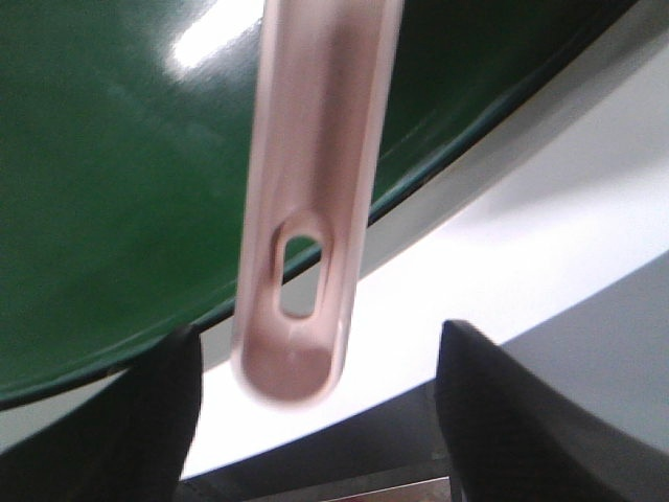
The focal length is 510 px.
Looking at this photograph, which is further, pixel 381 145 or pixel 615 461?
pixel 381 145

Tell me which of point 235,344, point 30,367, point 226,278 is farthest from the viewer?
point 30,367

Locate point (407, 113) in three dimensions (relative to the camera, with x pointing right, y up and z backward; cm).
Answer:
(3.3, 4.4, -19.6)

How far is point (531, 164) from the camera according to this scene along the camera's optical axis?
16.3cm

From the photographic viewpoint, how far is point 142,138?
21.7 centimetres

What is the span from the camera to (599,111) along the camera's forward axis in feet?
0.491

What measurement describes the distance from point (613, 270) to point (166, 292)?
0.201 metres

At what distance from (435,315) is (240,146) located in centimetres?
10.4

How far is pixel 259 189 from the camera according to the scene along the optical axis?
122 mm

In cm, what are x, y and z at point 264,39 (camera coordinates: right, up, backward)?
(-1.2, 4.2, -11.3)

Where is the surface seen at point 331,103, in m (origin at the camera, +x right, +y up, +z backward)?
(0.003, 0.028, -0.115)

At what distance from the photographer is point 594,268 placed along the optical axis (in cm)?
18.0

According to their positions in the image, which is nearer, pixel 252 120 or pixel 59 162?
pixel 252 120

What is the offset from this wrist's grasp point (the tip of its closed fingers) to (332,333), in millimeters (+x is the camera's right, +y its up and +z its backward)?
(3, 2, -21)

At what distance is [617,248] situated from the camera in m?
0.174

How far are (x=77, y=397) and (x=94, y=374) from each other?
1.5 cm

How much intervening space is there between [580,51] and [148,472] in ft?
0.569

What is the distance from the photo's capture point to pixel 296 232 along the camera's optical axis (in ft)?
0.429

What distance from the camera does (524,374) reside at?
92mm

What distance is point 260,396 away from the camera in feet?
0.434

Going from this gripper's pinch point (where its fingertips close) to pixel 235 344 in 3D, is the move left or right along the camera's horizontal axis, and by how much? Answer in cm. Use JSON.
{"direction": "left", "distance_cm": 2.3}

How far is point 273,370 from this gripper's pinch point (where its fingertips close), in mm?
28

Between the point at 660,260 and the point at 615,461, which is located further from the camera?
the point at 660,260

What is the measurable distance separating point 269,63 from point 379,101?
0.027 metres

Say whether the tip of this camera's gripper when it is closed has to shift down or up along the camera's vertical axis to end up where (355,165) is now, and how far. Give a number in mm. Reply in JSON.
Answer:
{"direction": "up", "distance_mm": 45}

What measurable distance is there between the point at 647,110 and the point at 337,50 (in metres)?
0.095

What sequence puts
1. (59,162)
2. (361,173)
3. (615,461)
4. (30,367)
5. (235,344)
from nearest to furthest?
(615,461) → (361,173) → (235,344) → (59,162) → (30,367)
